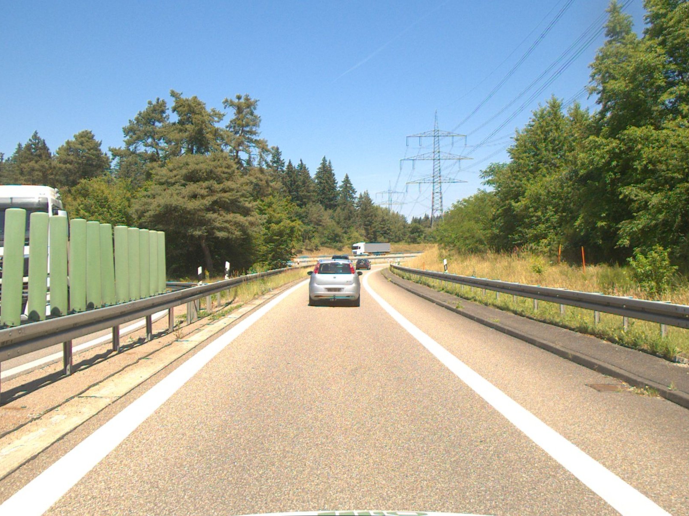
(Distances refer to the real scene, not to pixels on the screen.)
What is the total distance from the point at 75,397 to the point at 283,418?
2415 mm

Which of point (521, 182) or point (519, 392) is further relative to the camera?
point (521, 182)

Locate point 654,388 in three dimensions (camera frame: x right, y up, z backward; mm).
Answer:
(3626, -1461, -8189)

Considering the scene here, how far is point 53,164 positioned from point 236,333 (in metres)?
71.5

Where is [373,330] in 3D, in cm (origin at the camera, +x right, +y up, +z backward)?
(62, -147, -1494)

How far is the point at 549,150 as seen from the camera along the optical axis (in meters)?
43.9

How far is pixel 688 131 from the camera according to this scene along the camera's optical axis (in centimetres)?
2577

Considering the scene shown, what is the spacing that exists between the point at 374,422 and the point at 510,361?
4572mm

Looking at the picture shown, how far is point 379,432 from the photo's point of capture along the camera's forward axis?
20.2 ft

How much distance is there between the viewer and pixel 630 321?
12.8 meters

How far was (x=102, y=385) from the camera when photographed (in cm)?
807

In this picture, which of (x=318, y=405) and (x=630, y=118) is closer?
(x=318, y=405)

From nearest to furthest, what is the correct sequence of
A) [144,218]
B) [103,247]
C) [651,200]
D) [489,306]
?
[103,247] < [489,306] < [651,200] < [144,218]

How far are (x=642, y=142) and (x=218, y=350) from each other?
2209cm

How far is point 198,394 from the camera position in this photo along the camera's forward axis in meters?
7.68

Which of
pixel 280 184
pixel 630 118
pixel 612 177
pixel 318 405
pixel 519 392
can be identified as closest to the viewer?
pixel 318 405

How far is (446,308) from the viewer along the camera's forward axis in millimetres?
21655

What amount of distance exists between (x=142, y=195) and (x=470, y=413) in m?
48.0

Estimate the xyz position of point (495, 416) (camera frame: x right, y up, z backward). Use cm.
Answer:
(147, -148, -680)

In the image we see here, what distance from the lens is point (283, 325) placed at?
15543mm

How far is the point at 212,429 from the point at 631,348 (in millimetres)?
7262

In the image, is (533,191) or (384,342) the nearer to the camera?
(384,342)

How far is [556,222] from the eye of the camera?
4110cm
